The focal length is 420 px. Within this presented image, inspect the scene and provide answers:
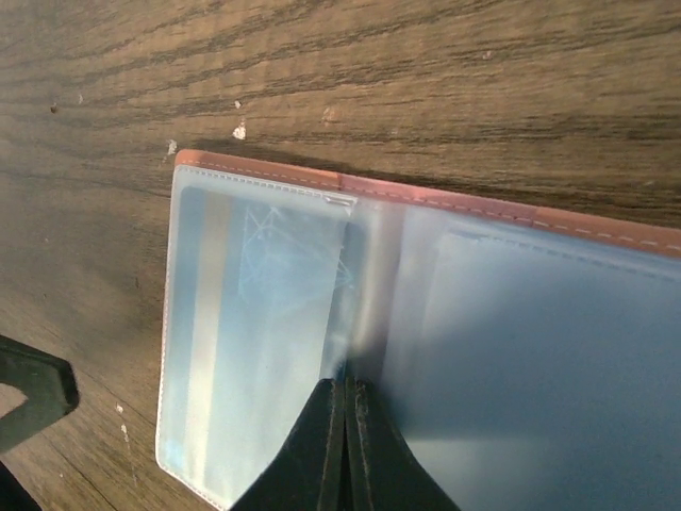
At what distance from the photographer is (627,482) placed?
6.2 cm

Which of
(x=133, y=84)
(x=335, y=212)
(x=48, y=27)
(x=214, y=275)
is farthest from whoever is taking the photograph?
(x=48, y=27)

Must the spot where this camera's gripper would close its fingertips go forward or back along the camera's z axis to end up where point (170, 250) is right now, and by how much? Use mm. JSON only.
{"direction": "forward", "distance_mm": 26}

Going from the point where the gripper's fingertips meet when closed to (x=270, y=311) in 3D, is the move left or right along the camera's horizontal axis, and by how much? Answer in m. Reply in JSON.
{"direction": "left", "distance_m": 0.018}

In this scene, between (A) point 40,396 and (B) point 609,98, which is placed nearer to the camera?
(B) point 609,98

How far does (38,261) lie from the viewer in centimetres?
20.8

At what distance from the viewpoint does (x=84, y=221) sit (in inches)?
6.93

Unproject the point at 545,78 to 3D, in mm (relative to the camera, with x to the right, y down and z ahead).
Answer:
(36, -31, 72)

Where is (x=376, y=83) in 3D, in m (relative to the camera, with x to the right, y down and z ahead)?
(0.008, -0.038, 0.092)

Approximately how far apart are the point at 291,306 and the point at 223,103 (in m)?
0.07

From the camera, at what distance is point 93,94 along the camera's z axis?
0.16 meters

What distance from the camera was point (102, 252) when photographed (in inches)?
6.64

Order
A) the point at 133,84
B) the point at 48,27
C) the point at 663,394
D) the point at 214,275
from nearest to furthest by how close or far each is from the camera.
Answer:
the point at 663,394, the point at 214,275, the point at 133,84, the point at 48,27

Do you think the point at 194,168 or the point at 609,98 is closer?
the point at 609,98

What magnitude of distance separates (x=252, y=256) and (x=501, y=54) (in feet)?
0.23

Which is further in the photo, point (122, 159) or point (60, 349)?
point (60, 349)

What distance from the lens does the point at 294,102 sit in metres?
0.10

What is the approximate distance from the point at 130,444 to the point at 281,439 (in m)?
0.10

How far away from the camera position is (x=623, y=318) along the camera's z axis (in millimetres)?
61

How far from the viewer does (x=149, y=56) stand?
0.461 feet

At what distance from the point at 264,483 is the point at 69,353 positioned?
18.3 centimetres

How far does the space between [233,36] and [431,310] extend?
9.4 centimetres

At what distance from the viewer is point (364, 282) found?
86 mm

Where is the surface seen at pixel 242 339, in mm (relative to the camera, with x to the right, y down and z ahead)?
(-25, 22, 107)

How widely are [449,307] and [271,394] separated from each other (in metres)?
0.05

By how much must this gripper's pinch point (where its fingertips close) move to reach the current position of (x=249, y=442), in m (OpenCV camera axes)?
(-0.025, 0.015, 0.015)

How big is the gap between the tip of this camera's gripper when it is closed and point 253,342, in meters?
0.03
